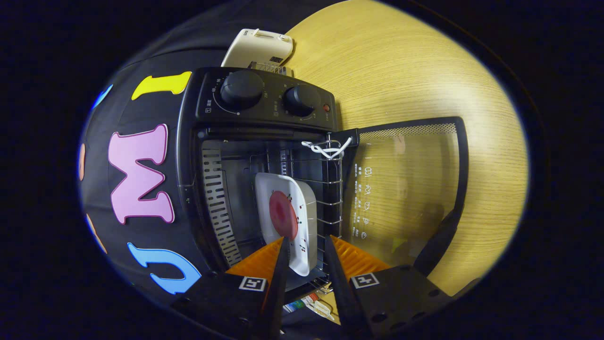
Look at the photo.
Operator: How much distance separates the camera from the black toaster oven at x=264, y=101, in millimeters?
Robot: 119 mm.
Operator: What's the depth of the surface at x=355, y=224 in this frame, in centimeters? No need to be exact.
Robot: 17 cm.
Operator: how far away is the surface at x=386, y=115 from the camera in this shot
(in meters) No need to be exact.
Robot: 0.13 m.
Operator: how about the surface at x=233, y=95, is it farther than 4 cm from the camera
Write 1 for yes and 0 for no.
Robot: 1
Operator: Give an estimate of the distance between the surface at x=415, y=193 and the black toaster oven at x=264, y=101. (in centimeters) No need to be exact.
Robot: 17 cm.
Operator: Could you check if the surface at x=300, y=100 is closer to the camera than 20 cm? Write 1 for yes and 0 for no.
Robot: 1
